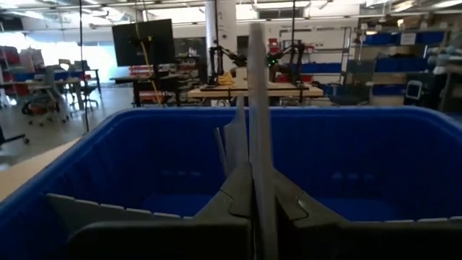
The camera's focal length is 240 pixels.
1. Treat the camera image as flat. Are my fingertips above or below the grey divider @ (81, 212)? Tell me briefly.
The fingertips appear above the grey divider @ (81, 212) in the camera image.
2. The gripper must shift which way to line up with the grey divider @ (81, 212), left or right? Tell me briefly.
Going by the photo, left.
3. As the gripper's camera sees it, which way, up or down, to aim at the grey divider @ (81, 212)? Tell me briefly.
Direction: down.
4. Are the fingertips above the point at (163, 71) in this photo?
No.
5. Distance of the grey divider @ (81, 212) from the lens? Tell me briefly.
10.2 inches, roughly.
